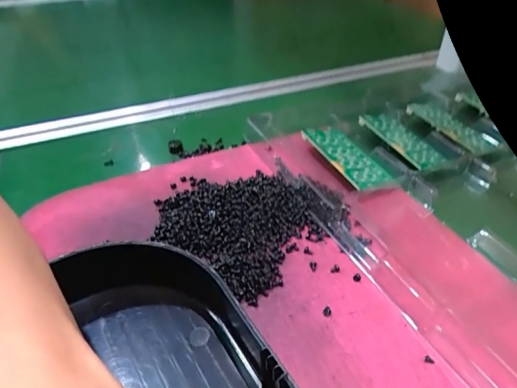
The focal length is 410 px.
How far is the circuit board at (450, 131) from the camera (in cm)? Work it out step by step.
Endpoints: (412, 103), (490, 151)
Actual size: about 9.5 cm
Size in the image = sqrt((490 - 412)^2 + (151 - 103)^2) = 92 px
Depth = focal length * actual size / size in the image = 410 * 9.5 / 92 = 42.3 cm
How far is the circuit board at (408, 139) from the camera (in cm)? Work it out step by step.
Endpoints: (369, 114), (436, 167)
Actual size: about 8.4 cm
Size in the image = sqrt((436 - 369)^2 + (167 - 114)^2) = 85 px
Depth = focal length * actual size / size in the image = 410 * 8.4 / 85 = 40.5 cm
